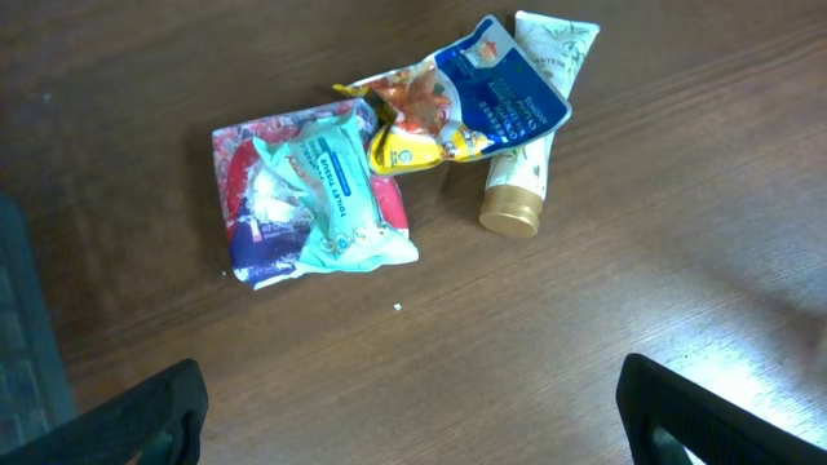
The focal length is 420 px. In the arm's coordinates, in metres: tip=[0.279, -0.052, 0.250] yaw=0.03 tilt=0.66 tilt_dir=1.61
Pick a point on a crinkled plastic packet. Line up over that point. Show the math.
Crinkled plastic packet: pixel (472, 101)
Going straight down, the gripper lands at: (414, 336)
Error right in the picture ≈ 0.047 m
Error up in the picture ≈ 0.193 m
Picture right, in the arm's axes = (cos(yaw), sin(yaw)) = (cos(0.03), sin(0.03)) = (1.000, 0.030)
Picture up, in the arm's axes = (-sin(yaw), cos(yaw)) = (-0.030, 1.000)
Move = error right · picture right + error up · picture up = 0.047 · (1.000, 0.030) + 0.193 · (-0.030, 1.000) = (0.041, 0.194) m
Target = tip + move = (0.279, -0.052) + (0.041, 0.194) = (0.320, 0.142) m
Distance to move = √(0.041² + 0.194²) = 0.198 m
Lined up to begin with (within 0.02 m)? 0.198 ≥ 0.02, so no
